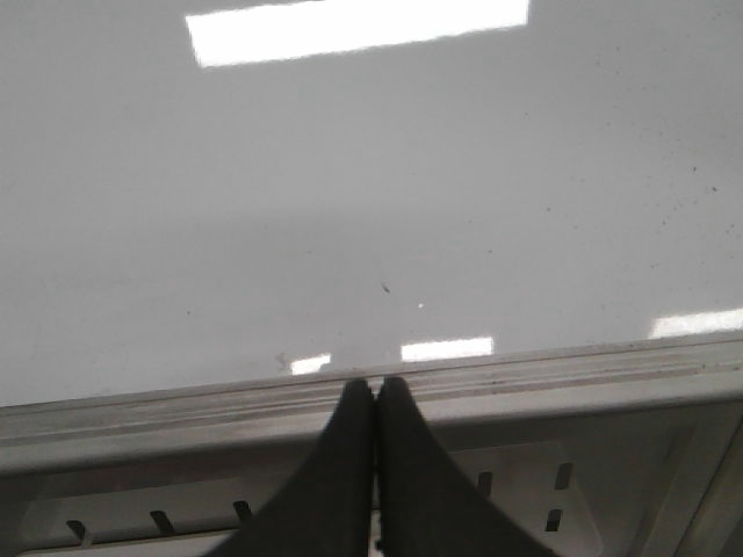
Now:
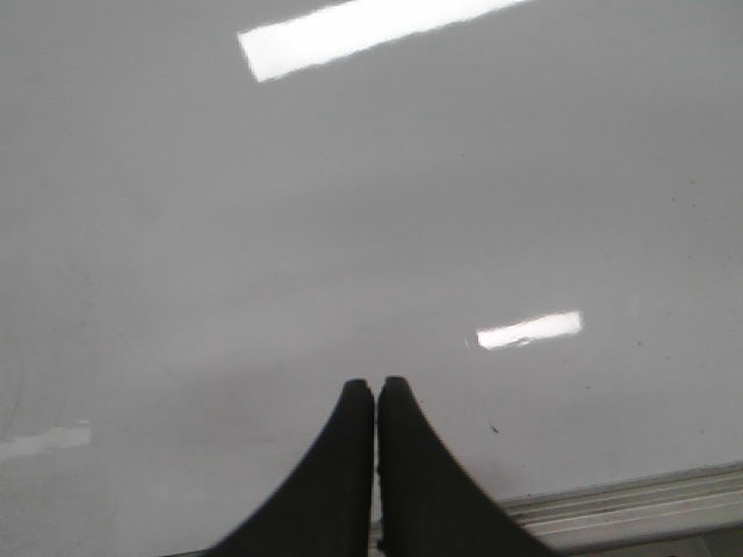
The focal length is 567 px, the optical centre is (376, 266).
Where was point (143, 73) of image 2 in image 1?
out of view
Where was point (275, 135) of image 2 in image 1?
out of view
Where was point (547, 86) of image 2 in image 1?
out of view
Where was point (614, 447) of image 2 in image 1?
[511, 327]
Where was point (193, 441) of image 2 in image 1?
[29, 284]
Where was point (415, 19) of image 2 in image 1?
out of view
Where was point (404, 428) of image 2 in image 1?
on the gripper
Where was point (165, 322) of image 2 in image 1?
[14, 141]
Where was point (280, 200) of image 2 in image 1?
[174, 20]
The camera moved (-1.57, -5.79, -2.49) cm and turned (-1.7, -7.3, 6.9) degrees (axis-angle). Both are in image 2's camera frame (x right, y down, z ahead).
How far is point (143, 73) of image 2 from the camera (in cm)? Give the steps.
Match in image 1: out of view, so can't triangulate
Depth: about 24.2 cm
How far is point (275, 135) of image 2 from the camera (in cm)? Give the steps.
Match in image 1: out of view, so can't triangulate
Depth: about 23.3 cm
